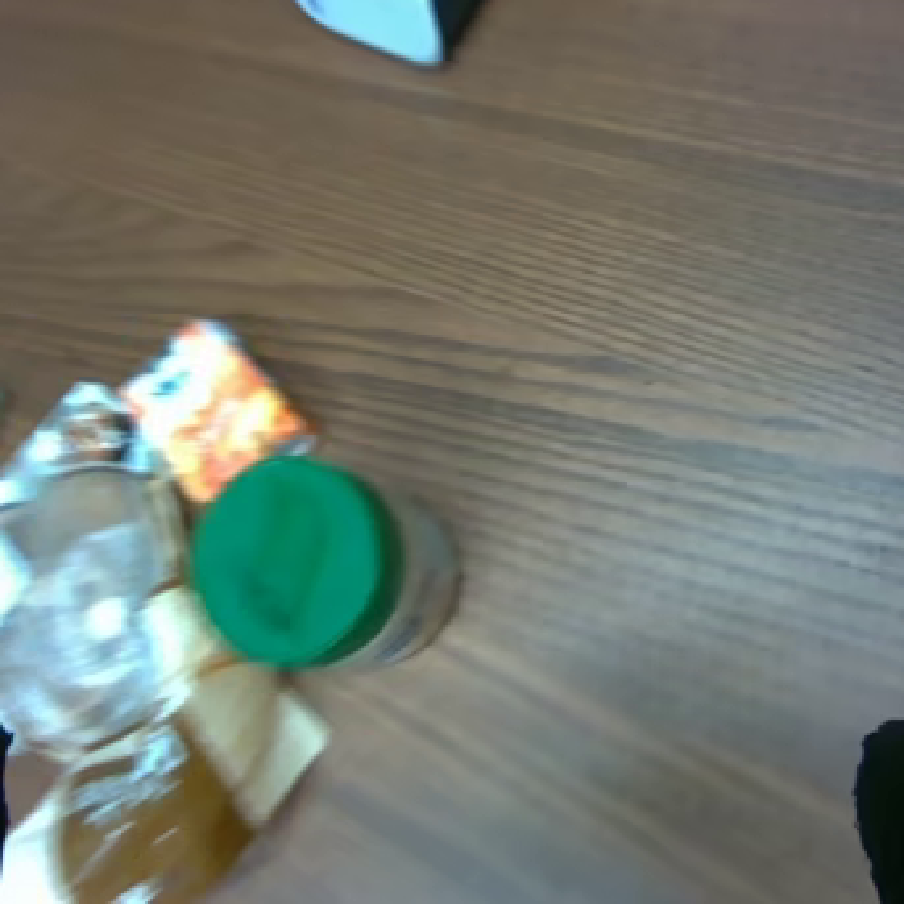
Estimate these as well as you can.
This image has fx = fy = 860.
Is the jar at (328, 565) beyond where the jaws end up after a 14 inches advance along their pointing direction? Nope.
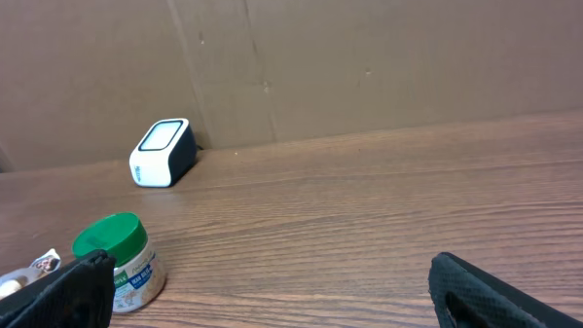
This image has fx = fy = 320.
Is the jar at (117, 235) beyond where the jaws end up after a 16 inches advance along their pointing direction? Nope.
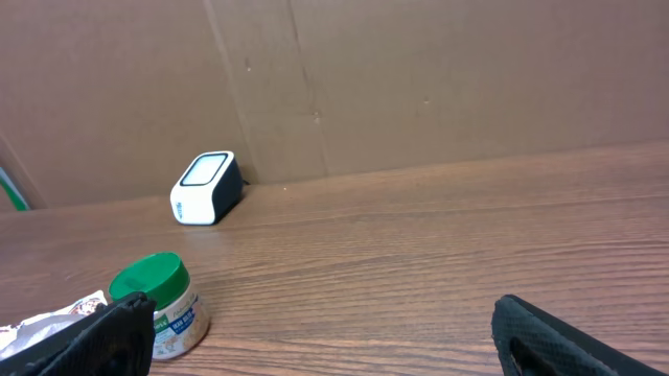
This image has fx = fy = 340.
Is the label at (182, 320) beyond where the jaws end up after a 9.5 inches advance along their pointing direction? Nope.
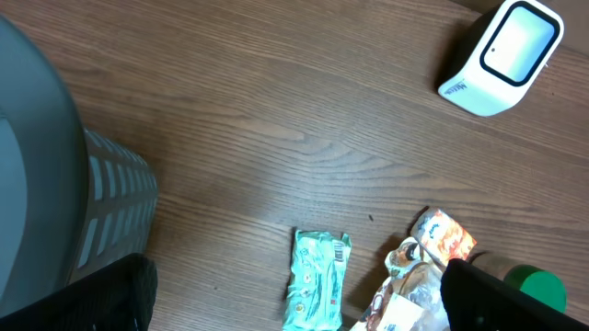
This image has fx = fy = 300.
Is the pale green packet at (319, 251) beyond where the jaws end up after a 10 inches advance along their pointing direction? Nope.
